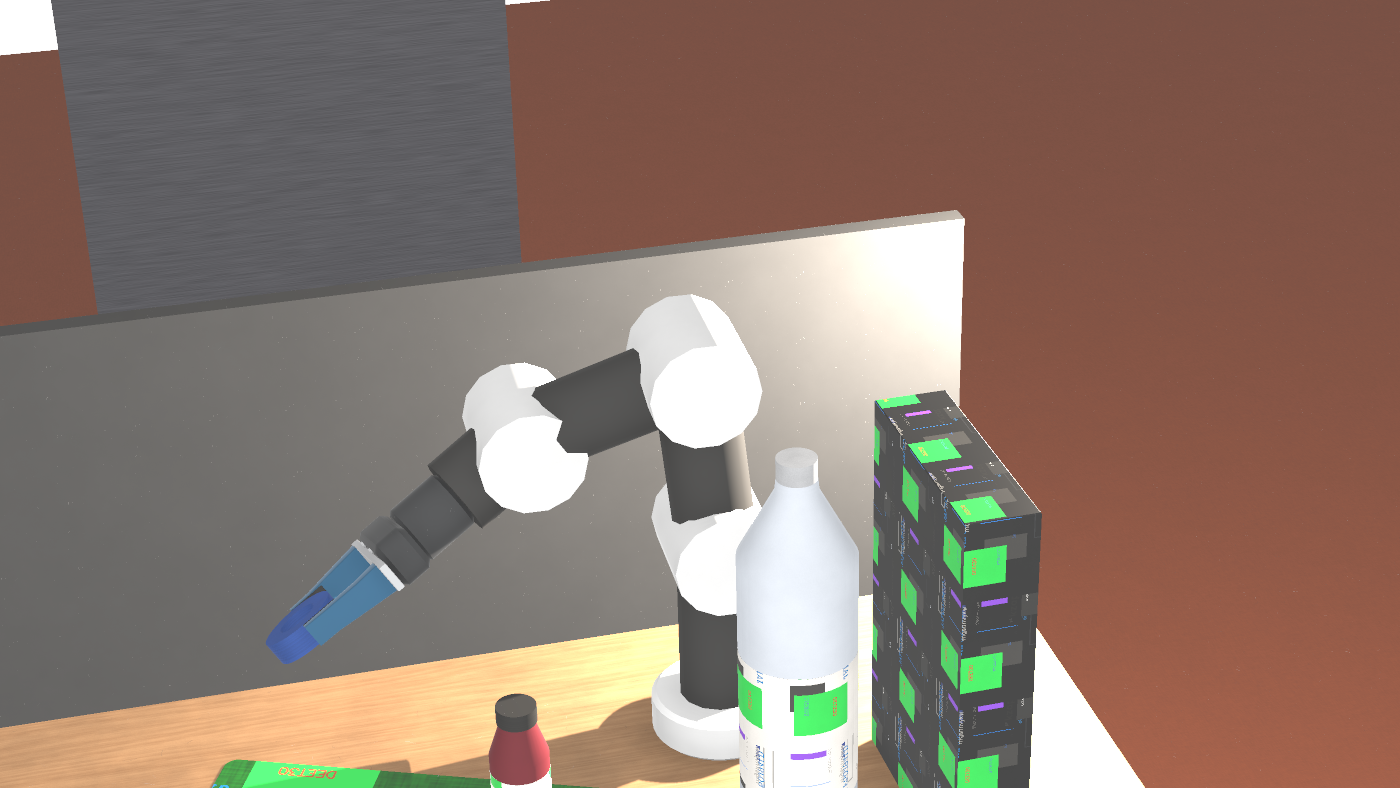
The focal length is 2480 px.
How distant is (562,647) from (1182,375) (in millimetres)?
2428

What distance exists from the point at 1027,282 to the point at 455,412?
265.9cm

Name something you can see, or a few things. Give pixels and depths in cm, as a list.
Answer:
- box [950, 601]: 171.7 cm
- bottle [518, 746]: 177.9 cm

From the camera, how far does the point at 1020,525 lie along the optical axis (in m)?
1.675

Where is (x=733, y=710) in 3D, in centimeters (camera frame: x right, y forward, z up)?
(2.6, 194.5, -24.8)

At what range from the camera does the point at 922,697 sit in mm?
1814

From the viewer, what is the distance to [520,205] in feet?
16.572

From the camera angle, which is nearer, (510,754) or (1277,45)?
(510,754)

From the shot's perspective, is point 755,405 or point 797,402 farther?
point 797,402

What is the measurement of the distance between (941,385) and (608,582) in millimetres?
352

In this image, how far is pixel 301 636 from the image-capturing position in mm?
1836

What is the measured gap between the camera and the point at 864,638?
209.5cm

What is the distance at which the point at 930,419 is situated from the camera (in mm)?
1797

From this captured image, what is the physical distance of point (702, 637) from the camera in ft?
6.293

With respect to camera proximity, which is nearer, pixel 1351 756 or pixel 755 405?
pixel 755 405

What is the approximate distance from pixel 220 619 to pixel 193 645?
0.034m

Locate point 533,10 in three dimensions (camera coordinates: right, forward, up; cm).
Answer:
(-41.2, 614.0, 94.8)

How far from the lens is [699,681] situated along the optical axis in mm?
1939
